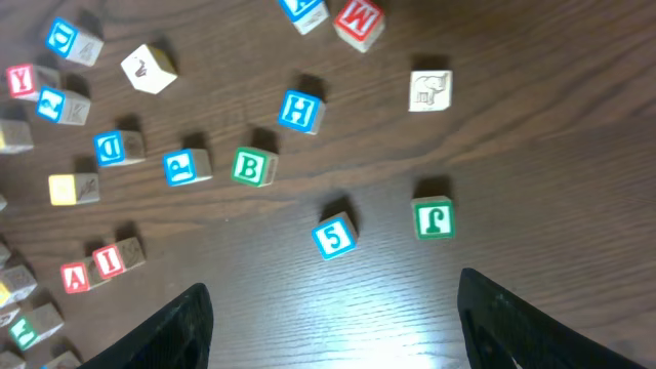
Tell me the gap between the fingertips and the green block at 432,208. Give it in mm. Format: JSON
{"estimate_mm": 197}

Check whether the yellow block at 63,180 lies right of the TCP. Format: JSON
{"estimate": false}

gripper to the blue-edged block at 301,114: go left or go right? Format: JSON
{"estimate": "left"}

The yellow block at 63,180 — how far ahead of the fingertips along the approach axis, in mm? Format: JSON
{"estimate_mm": 230}

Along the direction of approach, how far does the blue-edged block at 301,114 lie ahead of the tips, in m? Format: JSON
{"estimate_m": 0.211}

